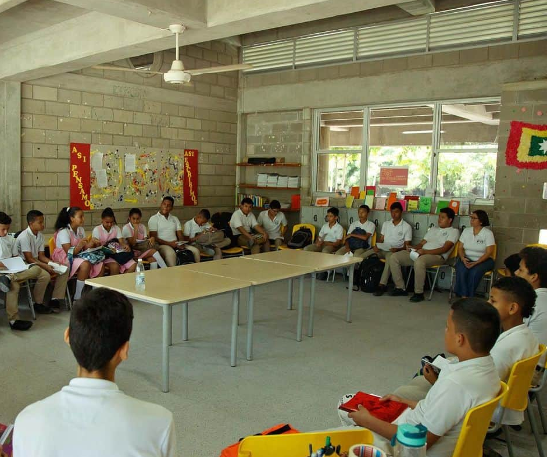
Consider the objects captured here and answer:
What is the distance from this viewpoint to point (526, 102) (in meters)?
6.75

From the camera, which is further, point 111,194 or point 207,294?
point 111,194

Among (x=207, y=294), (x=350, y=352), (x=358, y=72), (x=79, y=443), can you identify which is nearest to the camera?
(x=79, y=443)

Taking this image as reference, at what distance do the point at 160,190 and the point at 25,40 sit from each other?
2997 mm

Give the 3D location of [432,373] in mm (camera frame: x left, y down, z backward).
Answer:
(-820, 749, -2709)

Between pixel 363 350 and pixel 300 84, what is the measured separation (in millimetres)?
5612

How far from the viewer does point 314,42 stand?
8914 mm

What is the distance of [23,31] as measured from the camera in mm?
6147

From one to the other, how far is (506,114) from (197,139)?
4.91 metres

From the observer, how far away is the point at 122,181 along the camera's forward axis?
26.5ft

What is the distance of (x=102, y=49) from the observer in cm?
547

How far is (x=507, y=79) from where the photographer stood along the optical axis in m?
7.08

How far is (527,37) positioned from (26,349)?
6.95 metres

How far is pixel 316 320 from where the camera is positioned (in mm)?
5786

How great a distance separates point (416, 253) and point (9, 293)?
16.3 feet

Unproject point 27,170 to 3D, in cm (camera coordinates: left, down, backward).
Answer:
(331, -78, -711)

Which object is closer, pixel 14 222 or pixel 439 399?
pixel 439 399

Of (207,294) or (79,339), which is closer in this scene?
(79,339)

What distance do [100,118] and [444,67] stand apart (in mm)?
5038

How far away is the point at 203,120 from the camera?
9249mm

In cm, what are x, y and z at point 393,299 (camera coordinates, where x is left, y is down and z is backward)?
(-159, 94, -696)

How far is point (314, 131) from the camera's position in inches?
358

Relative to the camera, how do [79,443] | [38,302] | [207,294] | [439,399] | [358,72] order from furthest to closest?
[358,72], [38,302], [207,294], [439,399], [79,443]
